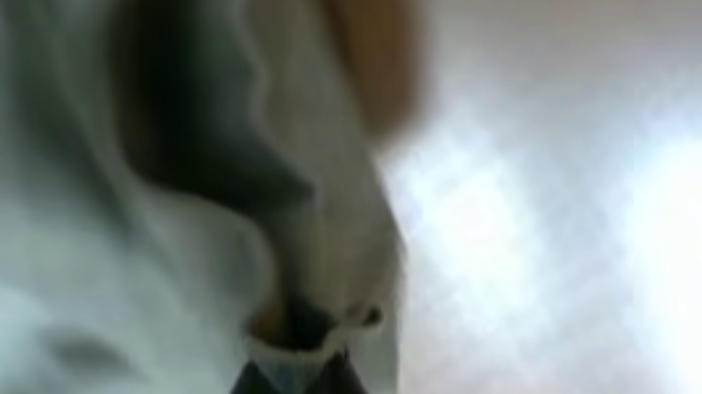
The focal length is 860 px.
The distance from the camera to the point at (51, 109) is 15.6 cm.
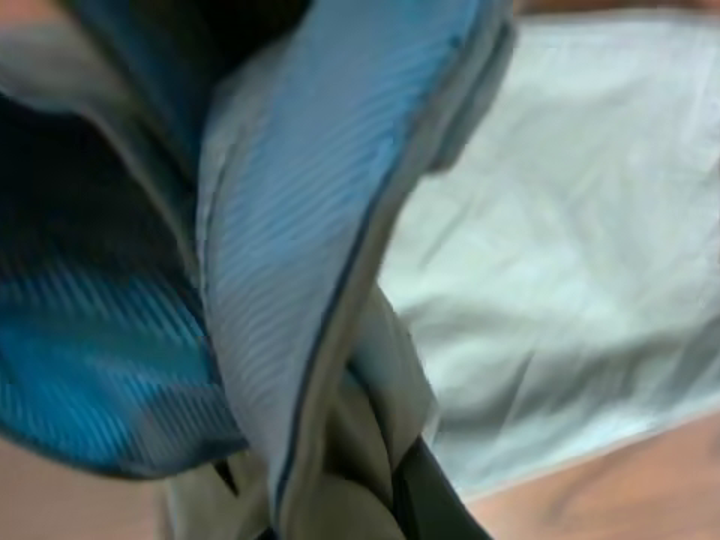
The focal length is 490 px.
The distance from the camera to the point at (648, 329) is 32.7 cm.
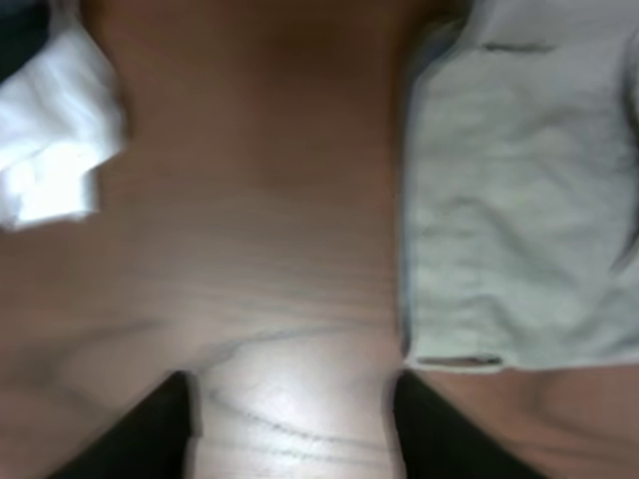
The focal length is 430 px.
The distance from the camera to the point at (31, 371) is 23.9 cm.
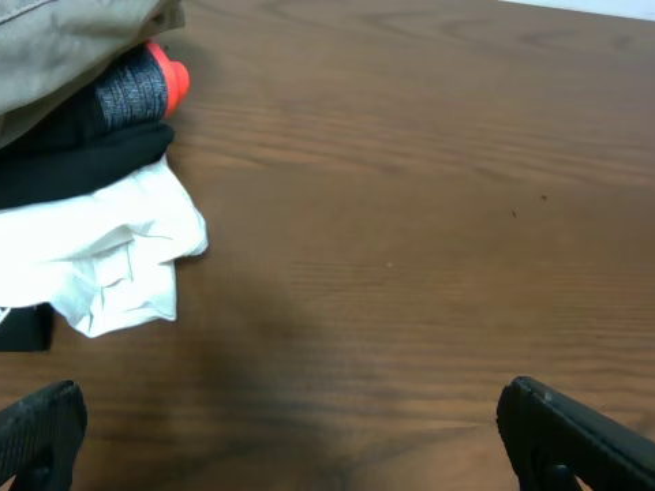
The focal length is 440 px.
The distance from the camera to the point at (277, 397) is 21.1 cm.
